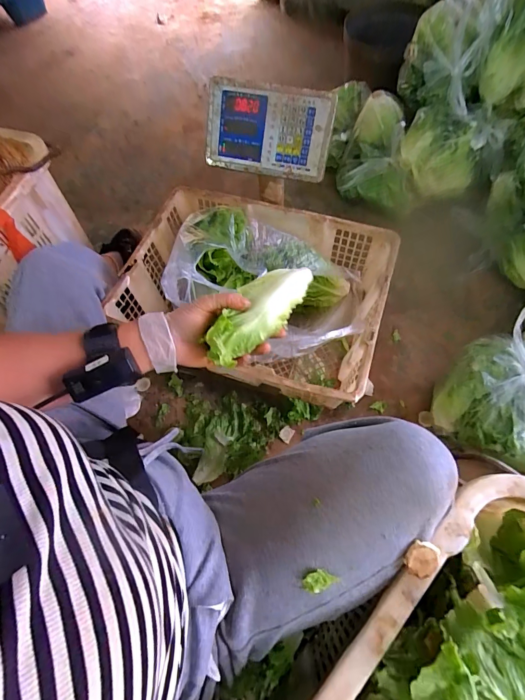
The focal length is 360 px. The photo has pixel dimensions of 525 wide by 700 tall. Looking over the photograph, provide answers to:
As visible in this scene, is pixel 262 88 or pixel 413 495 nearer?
pixel 413 495

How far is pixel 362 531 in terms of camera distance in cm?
34.0

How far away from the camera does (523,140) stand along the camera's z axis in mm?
839

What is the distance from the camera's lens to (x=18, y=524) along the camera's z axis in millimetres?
189

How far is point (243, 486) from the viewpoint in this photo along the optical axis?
1.396 feet

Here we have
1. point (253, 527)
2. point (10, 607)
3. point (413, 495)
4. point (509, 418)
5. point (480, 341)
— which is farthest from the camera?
point (480, 341)

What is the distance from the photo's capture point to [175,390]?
0.83m

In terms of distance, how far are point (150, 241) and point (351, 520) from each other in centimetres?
61.2

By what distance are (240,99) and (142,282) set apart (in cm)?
39.0

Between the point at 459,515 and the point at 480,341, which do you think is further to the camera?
the point at 480,341

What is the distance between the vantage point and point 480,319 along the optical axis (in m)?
0.85

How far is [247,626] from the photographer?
35.6 cm

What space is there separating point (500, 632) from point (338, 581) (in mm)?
131

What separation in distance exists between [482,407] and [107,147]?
1.42 metres

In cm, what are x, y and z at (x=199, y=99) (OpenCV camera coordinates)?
(-22.2, -88.7, 126.8)

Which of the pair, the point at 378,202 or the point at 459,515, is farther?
the point at 378,202

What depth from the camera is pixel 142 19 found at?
1.51m

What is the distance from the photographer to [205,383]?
829 mm

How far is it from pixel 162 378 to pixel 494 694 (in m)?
0.72

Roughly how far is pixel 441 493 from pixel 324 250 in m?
0.54

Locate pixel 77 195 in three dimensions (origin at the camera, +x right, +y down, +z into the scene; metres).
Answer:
(-0.585, -0.488, 1.133)

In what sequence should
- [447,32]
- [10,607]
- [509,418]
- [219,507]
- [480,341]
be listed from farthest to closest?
1. [447,32]
2. [480,341]
3. [509,418]
4. [219,507]
5. [10,607]

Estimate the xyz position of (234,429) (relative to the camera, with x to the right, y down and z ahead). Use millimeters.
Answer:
(-60, 170, 769)
